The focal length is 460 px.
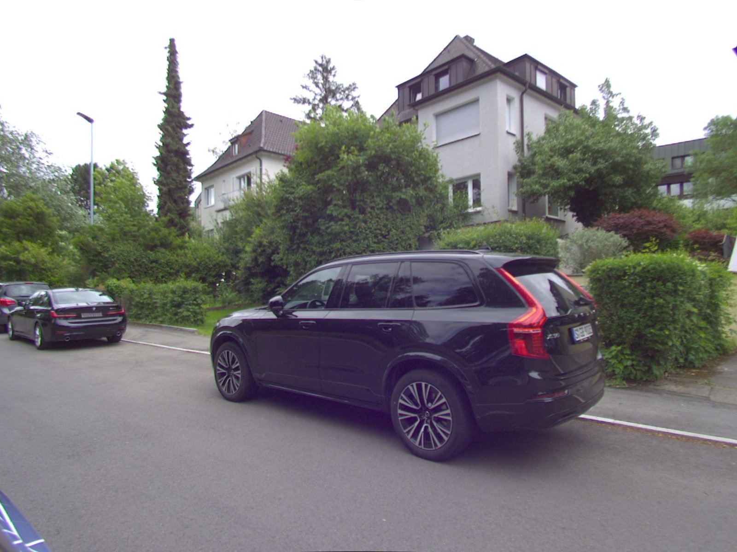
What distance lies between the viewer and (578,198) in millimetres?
16778

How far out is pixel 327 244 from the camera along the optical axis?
13061 millimetres

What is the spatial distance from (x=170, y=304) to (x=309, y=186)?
18.3 ft

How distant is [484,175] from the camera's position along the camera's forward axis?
56.9 ft

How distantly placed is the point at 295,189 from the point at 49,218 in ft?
61.3

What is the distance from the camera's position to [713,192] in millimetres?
38856

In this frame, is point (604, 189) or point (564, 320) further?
point (604, 189)

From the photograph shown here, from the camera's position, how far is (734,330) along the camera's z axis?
7.91m

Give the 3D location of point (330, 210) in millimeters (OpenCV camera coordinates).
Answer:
(-1079, -1775, 12877)

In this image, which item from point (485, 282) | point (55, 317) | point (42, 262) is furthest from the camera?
point (42, 262)

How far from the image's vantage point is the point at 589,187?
15426mm

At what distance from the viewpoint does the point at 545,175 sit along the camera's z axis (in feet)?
53.0

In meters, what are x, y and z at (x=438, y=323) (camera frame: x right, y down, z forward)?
(0.61, 0.40, 4.01)

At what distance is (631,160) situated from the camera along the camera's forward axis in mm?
15666

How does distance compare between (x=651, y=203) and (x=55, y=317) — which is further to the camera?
(x=651, y=203)

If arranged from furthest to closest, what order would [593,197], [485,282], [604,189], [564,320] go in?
[593,197] > [604,189] > [485,282] > [564,320]

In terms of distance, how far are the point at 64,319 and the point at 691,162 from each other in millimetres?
45572

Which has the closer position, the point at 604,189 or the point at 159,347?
the point at 159,347

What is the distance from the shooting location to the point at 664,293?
579cm

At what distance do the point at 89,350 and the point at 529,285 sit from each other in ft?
35.2

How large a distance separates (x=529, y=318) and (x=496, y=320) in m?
0.24

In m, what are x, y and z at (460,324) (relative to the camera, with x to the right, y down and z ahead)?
(0.71, 0.37, 3.56)

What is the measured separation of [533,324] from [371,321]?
1433 mm
